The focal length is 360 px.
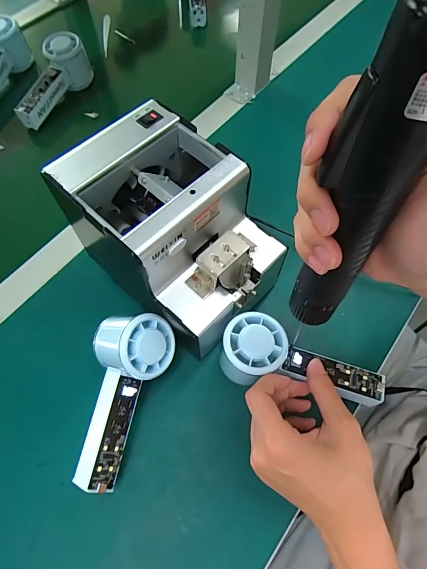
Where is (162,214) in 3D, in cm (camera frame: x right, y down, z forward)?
(-3.9, -5.4, 27.3)

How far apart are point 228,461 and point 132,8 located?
1.525 meters

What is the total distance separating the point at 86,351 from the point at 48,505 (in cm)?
14.4

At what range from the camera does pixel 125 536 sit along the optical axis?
30.2 cm

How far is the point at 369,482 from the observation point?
0.268 m

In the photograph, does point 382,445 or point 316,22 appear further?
point 316,22

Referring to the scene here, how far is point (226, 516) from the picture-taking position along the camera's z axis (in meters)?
0.305

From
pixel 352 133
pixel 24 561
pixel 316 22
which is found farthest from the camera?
pixel 316 22

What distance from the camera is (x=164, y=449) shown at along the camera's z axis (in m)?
0.334

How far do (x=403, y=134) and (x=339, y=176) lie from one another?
34mm

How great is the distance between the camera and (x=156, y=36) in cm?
140.9

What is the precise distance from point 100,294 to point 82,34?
2.074 ft

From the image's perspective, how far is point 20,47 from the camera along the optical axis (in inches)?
22.52

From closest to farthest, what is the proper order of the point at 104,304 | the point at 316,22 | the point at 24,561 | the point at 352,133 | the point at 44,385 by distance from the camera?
1. the point at 352,133
2. the point at 24,561
3. the point at 44,385
4. the point at 104,304
5. the point at 316,22

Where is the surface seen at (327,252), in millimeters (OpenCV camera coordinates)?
(61, -17, 192)

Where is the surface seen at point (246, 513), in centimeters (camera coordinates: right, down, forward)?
(2.8, 19.6, 30.5)

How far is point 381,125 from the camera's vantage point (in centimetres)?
14.3

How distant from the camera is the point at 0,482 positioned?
0.321 meters

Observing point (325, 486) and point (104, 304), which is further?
point (104, 304)

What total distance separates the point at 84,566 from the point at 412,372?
0.484 m

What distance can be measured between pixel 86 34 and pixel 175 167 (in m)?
0.605

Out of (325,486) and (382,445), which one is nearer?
(325,486)

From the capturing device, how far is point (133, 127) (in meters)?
0.312
